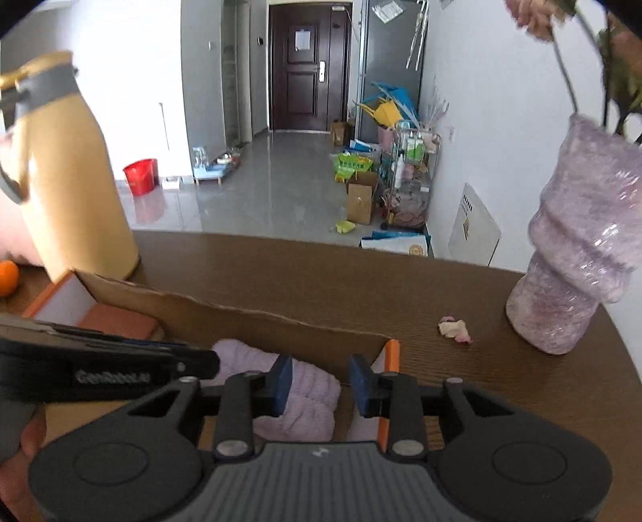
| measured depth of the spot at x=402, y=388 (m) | 0.09 |
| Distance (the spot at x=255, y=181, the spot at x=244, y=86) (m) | 1.64 |
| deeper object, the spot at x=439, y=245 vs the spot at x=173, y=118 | spot at x=173, y=118 |
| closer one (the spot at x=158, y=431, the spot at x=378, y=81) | spot at x=158, y=431 |
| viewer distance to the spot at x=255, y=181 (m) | 2.53 |
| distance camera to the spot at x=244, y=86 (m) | 2.99 |
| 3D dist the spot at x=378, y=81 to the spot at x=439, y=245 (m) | 1.70 |
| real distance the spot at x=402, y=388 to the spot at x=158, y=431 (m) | 0.07 |
